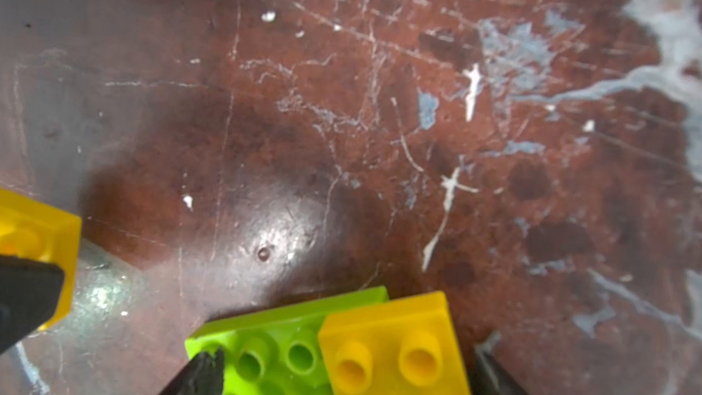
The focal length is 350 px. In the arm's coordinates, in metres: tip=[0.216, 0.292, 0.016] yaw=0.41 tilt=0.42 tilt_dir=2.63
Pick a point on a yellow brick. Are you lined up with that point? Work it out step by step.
Yellow brick: pixel (390, 350)
Going straight down, the gripper lands at: (342, 366)
Offset right in the image: about 0.015 m
Offset up in the image: about 0.013 m
Image right, in the arm's axes = (cos(yaw), sin(yaw)) = (cos(0.41), sin(0.41)) = (0.917, 0.399)
Image up, in the arm's axes = (-sin(yaw), cos(yaw)) = (-0.399, 0.917)
Move = offset right * image right + offset up * image up = 0.015 * (0.917, 0.399) + 0.013 * (-0.399, 0.917) = (0.009, 0.018) m
New position = tip + move = (0.216, 0.292) + (0.009, 0.018) = (0.225, 0.310) m
Length of the move = sqrt(0.009^2 + 0.018^2) = 0.02012 m
Lined up (within 0.02 m)? 0.02012 >= 0.02, so no
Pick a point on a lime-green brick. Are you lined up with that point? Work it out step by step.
Lime-green brick: pixel (275, 393)
Going straight down, the gripper lands at: (342, 366)
Offset right in the image: about -0.018 m
Offset up in the image: about -0.009 m
Image right, in the arm's axes = (cos(yaw), sin(yaw)) = (cos(0.41), sin(0.41)) = (0.917, 0.399)
Image up, in the arm's axes = (-sin(yaw), cos(yaw)) = (-0.399, 0.917)
Move = offset right * image right + offset up * image up = -0.018 * (0.917, 0.399) + (-0.009) * (-0.399, 0.917) = (-0.013, -0.015) m
New position = tip + move = (0.216, 0.292) + (-0.013, -0.015) = (0.203, 0.277) m
Length of the move = sqrt((-0.013)^2 + (-0.015)^2) = 0.01985 m
Lined up (within 0.02 m)? 0.01985 < 0.02, so yes
